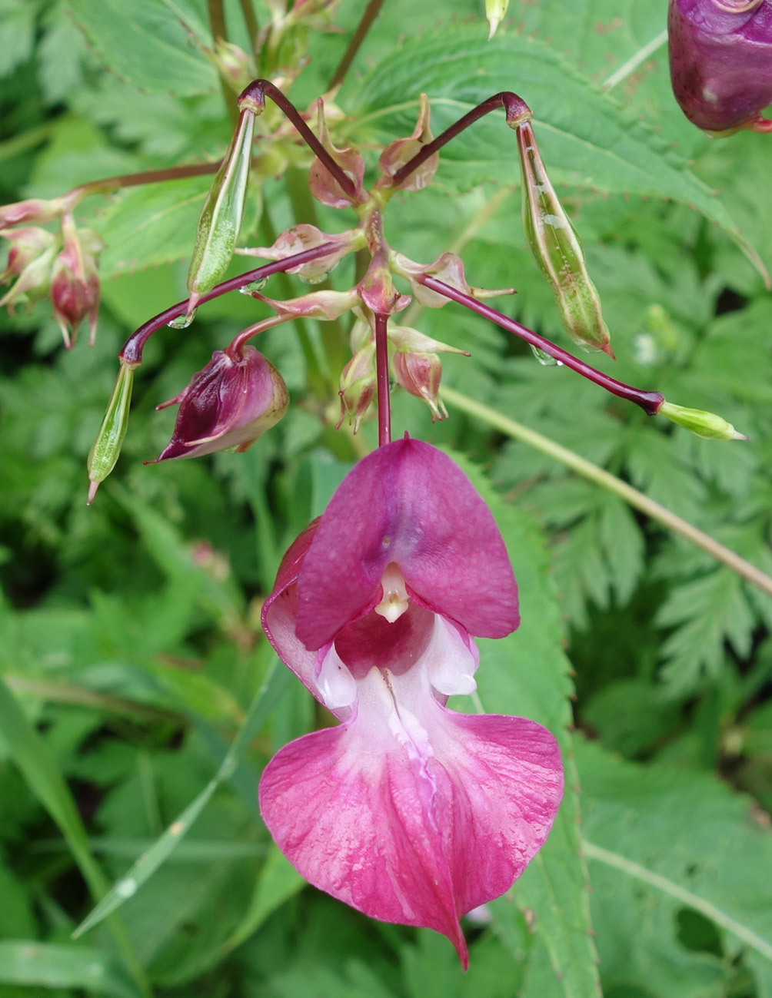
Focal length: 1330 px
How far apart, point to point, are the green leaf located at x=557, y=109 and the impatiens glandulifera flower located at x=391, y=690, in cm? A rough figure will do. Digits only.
6
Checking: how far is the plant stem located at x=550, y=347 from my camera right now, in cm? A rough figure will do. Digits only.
10
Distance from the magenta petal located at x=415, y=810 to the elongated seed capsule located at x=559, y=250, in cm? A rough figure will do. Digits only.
4
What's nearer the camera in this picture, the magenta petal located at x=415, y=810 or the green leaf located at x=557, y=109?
magenta petal
